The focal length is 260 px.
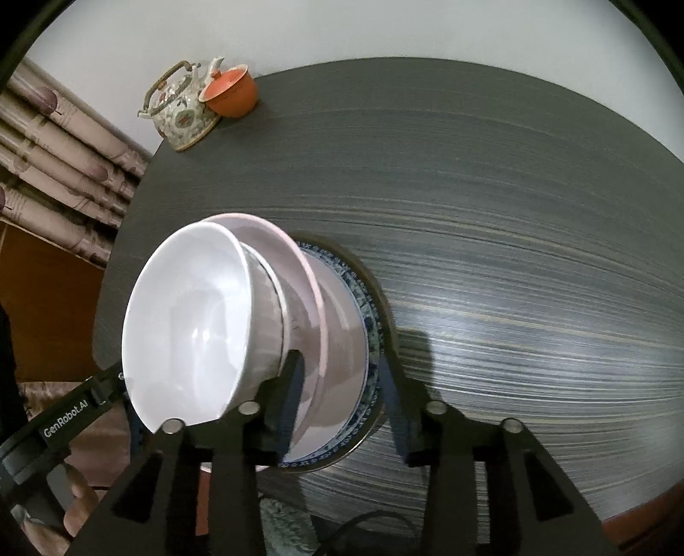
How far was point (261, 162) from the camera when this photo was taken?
0.292m

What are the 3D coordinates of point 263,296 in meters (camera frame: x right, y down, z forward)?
(-0.032, 0.002, 0.108)

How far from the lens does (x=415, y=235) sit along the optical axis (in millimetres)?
221

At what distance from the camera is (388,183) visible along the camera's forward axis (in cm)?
23.8

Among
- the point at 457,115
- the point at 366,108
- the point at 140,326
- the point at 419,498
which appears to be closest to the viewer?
the point at 140,326

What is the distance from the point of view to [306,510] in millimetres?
182

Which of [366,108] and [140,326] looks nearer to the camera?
[140,326]

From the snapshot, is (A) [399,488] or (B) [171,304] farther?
(A) [399,488]

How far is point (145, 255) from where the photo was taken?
1.069ft

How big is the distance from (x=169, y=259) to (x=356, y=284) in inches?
5.12

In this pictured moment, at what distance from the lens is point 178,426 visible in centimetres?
6.6

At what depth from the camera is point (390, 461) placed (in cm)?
18.3

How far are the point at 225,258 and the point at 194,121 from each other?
1.214 ft

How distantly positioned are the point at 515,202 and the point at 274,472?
1.125 ft

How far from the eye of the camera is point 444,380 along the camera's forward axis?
189mm

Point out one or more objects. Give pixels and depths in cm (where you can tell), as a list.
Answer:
- blue-and-white patterned plate [370,325]: 18.7 cm
- pale pink round plate [314,300]
- white glossy ceramic bowl [193,321]: 15.4 cm

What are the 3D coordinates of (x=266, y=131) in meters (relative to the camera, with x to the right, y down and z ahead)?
(-0.103, -0.217, 0.306)

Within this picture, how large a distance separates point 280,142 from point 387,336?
268mm
